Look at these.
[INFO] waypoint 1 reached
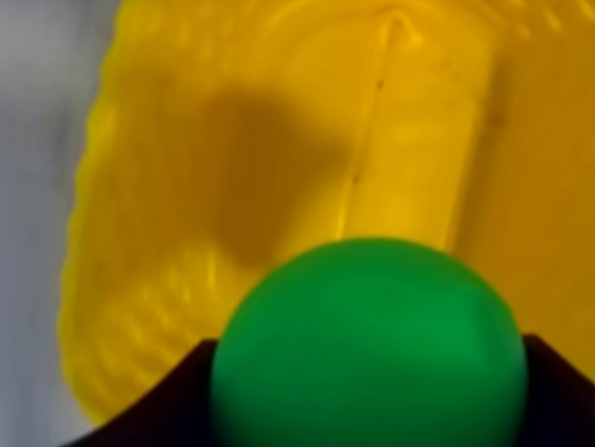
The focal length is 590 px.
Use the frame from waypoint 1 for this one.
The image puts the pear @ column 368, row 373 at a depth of 4.1 inches.
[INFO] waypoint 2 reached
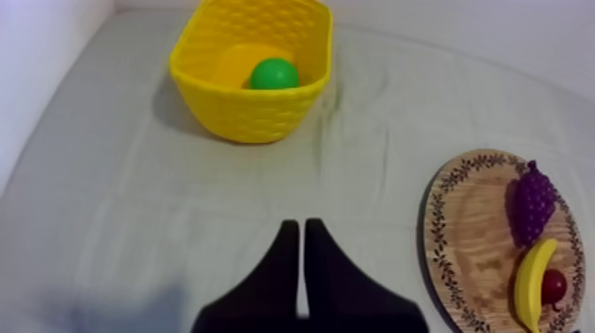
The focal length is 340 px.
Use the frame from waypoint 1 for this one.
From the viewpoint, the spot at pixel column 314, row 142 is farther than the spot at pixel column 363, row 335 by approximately 6.7 inches.
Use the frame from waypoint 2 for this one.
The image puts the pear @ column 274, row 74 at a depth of 17.7 inches.
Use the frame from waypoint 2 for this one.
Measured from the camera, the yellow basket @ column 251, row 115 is 15.4 inches away.
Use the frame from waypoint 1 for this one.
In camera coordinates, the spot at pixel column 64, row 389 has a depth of 12.1 inches.
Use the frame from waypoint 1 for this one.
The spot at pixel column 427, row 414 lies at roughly 4.0 inches from the camera.
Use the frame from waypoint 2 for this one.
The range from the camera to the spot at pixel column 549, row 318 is 14.0 inches.
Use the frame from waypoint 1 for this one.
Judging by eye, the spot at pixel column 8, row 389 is 12.2 inches from the camera.
